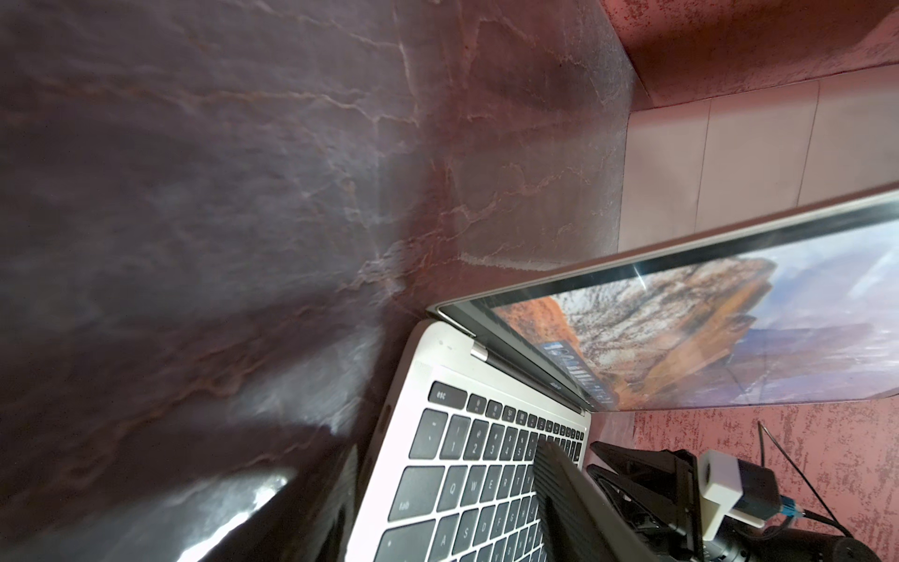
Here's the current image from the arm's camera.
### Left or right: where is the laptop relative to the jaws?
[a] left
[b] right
b

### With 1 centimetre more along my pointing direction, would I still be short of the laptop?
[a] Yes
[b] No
a

